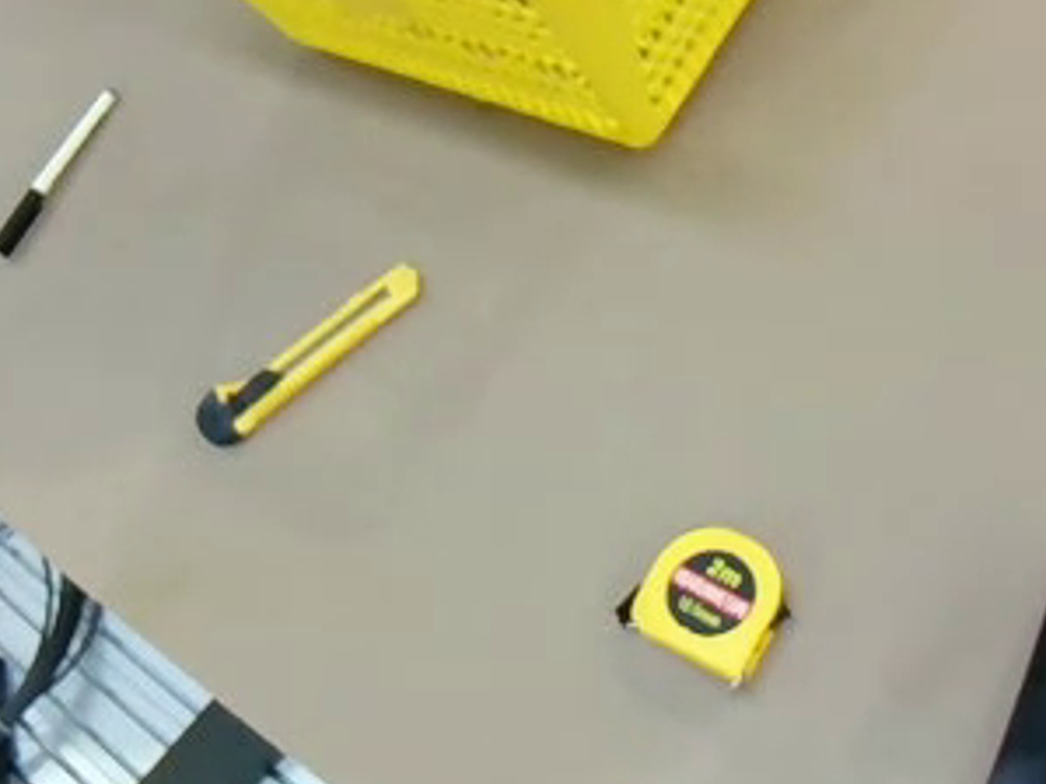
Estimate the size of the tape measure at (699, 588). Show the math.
Real span ≈ 6.0 cm
Edge pixels: (656, 563), (773, 632)
Span in the image = √((773 − 656)² + (632 − 563)²) = 136 px
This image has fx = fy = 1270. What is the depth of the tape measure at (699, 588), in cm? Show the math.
Depth = focal length × real span / span in the image = 1270 × 6.0 / 136 = 56.0 cm
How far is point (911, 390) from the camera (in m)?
0.564
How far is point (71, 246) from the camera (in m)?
0.784
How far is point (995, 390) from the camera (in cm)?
55.0
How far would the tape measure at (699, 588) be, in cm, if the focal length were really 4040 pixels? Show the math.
Depth = focal length × real span / span in the image = 4040 × 6.0 / 136 = 178.2 cm
